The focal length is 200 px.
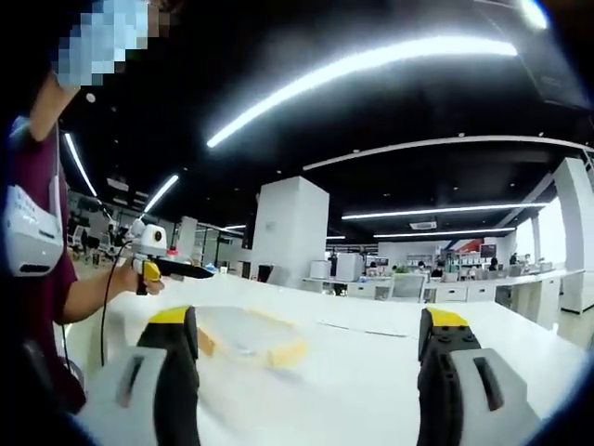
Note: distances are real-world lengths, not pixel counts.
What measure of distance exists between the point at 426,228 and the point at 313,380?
5924mm

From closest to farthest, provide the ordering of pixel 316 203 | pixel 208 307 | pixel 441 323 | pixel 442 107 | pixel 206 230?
1. pixel 441 323
2. pixel 208 307
3. pixel 442 107
4. pixel 316 203
5. pixel 206 230

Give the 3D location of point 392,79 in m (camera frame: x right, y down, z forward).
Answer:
(0.890, -1.563, 1.514)

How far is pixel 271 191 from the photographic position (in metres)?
3.810

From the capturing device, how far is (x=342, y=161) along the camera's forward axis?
3150 millimetres

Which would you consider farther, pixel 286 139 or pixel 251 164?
pixel 251 164

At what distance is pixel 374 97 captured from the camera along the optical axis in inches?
71.42

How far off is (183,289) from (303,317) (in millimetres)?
560

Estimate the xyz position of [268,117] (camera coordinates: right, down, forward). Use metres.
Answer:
(-0.534, -1.455, 2.307)

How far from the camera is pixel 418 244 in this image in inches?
210.11

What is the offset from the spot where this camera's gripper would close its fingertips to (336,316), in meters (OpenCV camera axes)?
(0.091, 0.275, 0.535)

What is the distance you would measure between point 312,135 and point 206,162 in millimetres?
2156

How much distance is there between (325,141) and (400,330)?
107.05 inches

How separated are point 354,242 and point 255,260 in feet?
9.694

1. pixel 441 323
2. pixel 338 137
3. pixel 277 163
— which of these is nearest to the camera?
pixel 441 323

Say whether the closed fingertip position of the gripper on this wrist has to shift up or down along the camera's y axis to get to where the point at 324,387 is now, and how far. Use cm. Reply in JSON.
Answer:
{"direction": "down", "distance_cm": 17.7}

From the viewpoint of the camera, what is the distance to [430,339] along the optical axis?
0.071 metres

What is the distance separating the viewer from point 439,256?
194.25 inches

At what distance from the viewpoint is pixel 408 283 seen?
75.95 inches

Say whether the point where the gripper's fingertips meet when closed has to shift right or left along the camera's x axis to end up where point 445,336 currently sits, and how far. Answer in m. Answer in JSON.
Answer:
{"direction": "right", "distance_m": 0.053}

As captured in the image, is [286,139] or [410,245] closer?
[286,139]

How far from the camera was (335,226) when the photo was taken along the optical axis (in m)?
5.382

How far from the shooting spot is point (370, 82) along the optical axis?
1620 mm

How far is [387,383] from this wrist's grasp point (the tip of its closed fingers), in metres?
0.229

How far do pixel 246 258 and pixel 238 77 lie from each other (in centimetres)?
331.9

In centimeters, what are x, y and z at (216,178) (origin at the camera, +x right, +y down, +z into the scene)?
(-201.1, -103.6, 388.3)

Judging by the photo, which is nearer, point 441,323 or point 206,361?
point 441,323
